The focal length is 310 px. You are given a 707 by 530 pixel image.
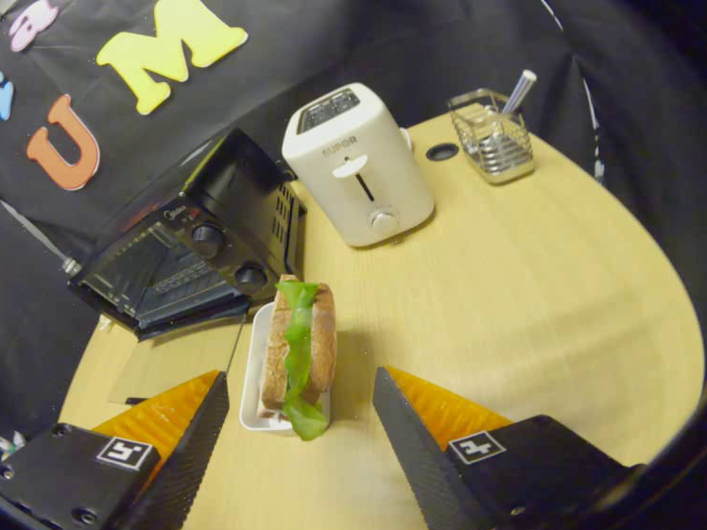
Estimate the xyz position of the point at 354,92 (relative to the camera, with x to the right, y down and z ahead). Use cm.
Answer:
(1.3, -22.3, 29.7)

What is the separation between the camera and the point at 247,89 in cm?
51.9

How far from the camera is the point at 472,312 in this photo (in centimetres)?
23.6

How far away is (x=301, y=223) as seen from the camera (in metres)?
0.449

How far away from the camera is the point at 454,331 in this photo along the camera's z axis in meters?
0.232

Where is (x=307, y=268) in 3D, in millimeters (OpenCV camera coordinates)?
(-56, 5, 370)

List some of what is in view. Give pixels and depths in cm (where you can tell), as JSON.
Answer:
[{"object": "oven", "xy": [194, 249], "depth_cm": 26.6}, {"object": "white toaster", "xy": [359, 165], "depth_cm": 25.1}, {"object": "wire basket", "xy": [491, 136]}, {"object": "sandwich", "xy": [298, 339], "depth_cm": 15.2}, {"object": "white tray", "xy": [252, 386], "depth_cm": 21.8}]

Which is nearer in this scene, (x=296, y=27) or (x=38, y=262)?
(x=296, y=27)

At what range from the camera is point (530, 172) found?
29.6 centimetres

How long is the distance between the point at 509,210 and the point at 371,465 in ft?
0.944

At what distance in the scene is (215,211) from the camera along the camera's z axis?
0.251 metres

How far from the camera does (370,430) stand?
19.8 cm

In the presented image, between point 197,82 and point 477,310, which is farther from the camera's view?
point 197,82

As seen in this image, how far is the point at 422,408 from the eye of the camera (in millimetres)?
105

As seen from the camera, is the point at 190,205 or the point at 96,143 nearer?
the point at 190,205

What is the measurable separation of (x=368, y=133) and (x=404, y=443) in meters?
0.249

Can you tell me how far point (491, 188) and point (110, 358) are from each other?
0.792 m

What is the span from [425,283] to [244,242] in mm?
177
